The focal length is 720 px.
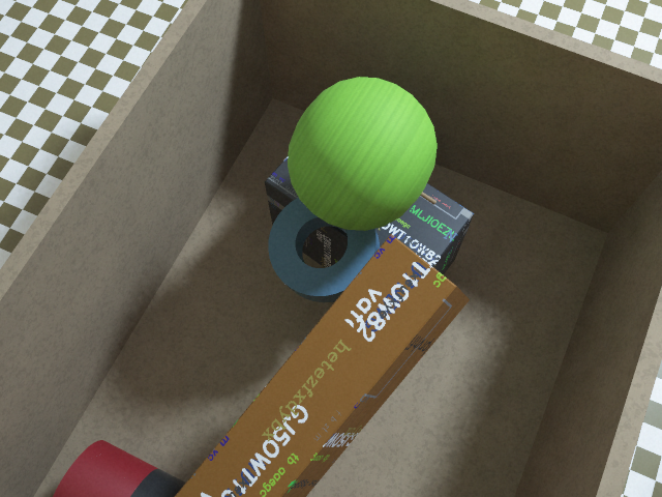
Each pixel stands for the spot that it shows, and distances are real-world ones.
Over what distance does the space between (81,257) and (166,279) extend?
129mm

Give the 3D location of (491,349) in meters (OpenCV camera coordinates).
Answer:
(0.112, 0.070, 0.501)

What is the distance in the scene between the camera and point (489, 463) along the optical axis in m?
0.471

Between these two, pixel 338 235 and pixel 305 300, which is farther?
pixel 305 300

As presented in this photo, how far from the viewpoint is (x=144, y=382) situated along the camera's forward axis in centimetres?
49.2

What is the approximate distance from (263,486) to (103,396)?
0.589 feet

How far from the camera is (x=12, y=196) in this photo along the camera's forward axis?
1.811ft

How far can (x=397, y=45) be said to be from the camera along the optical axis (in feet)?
1.495

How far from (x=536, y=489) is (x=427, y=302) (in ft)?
0.482

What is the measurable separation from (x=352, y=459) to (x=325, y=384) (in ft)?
0.441

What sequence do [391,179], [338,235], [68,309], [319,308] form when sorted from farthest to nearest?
[319,308], [338,235], [68,309], [391,179]

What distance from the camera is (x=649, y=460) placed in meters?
0.474

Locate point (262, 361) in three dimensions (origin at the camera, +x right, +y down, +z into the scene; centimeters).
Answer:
(-4.8, 7.9, 49.8)

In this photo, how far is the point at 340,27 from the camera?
0.466 meters

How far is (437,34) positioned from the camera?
43.1 centimetres

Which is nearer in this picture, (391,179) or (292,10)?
(391,179)

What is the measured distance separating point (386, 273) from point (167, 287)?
8.50 inches

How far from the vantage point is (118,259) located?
1.440 ft

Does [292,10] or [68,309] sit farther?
[292,10]

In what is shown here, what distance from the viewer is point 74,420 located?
47.6 cm

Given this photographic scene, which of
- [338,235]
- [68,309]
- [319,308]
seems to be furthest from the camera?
[319,308]

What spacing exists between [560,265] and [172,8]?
390 mm

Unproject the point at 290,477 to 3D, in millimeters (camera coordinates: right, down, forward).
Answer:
(-20, 113, 354)
